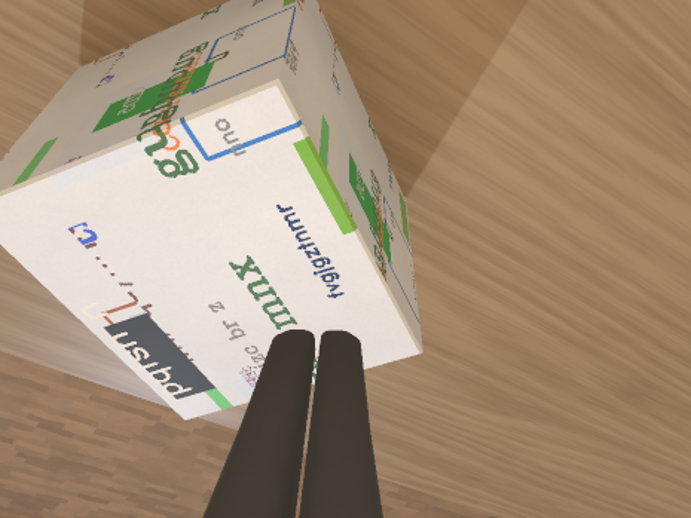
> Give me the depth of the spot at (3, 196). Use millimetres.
Close to 136 mm.
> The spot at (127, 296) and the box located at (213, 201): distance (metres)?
~0.038 m
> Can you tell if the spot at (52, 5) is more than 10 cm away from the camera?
Yes.
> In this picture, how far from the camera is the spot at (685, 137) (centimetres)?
That's 20.8 cm.
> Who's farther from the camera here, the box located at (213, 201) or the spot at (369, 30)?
That would be the spot at (369, 30).
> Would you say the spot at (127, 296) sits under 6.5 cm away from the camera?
No.
